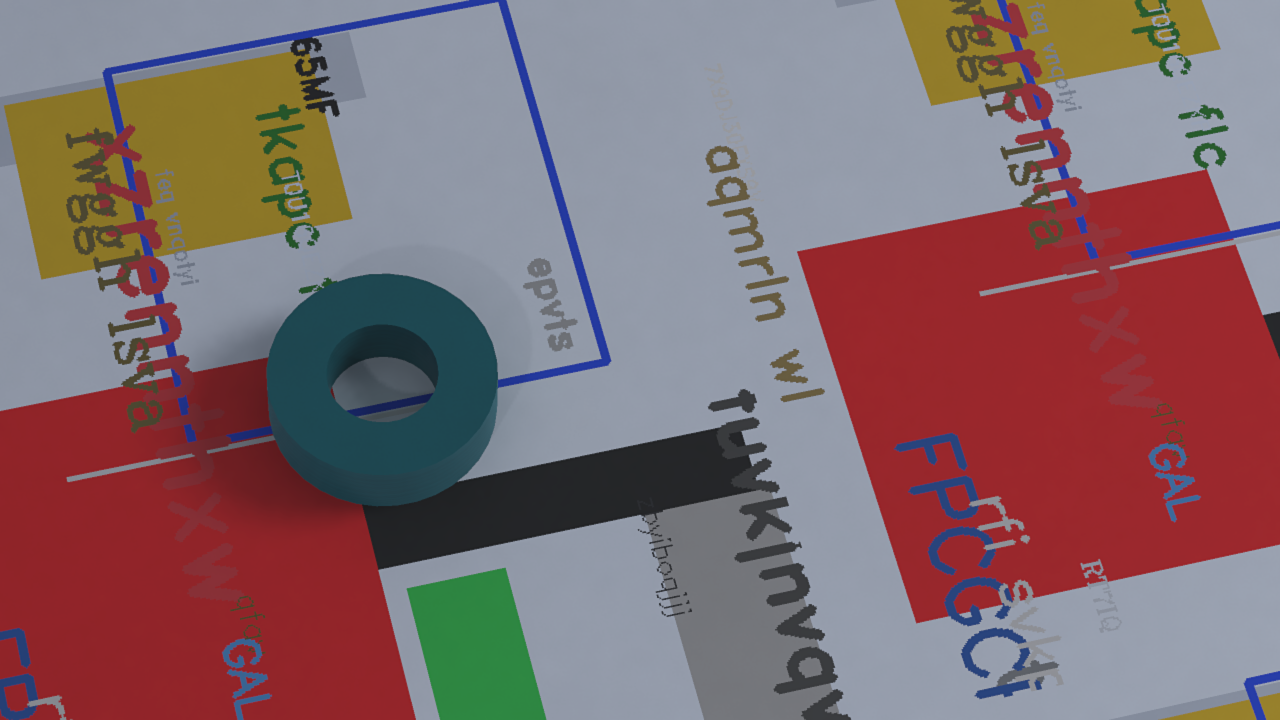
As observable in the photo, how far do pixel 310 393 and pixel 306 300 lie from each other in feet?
0.10

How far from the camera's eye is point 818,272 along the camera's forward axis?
1.20 m

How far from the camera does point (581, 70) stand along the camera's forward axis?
4.030 feet

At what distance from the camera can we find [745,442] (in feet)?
3.83

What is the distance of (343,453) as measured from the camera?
1138mm

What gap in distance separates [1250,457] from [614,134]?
21.3 cm

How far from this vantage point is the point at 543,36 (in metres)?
1.23

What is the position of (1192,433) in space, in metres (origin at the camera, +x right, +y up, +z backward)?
(0.161, -0.021, -1.175)

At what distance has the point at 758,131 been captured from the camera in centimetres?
122.0

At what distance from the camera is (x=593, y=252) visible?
1.20m

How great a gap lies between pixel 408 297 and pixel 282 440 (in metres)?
0.06

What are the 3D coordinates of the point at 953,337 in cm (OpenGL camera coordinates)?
(9.2, 0.7, -118.8)

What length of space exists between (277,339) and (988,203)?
0.22 m

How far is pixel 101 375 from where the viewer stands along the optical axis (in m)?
1.17

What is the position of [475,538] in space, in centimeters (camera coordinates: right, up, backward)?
(-4.7, -5.1, -114.8)

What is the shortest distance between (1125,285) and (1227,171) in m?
0.05

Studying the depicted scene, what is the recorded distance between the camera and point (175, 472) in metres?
1.15

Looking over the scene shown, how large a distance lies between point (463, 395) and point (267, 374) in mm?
56
